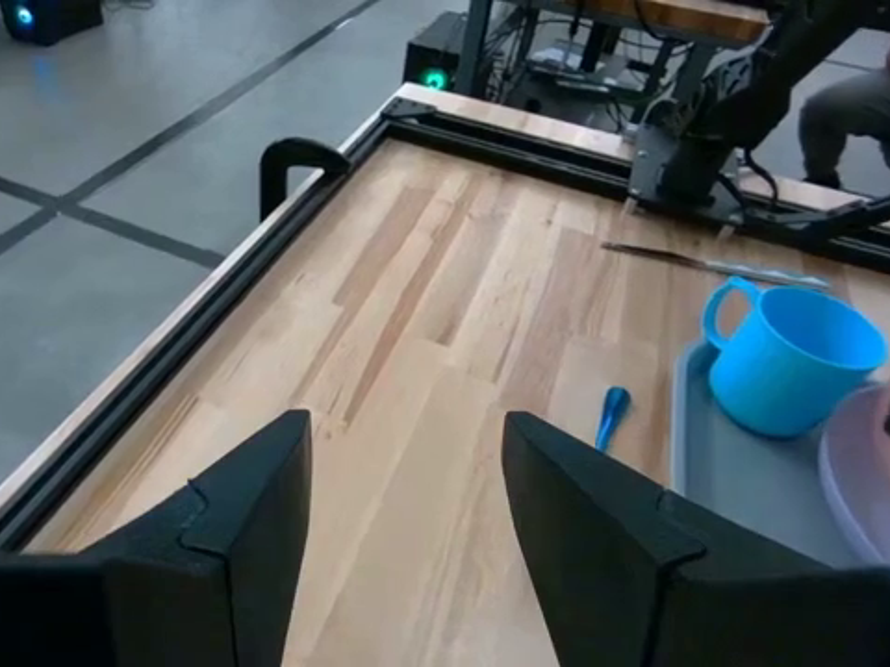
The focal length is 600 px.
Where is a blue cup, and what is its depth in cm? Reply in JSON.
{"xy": [826, 336], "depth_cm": 45.2}
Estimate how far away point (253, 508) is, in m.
0.069
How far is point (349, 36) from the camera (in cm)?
362.7
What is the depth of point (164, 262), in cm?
186.9
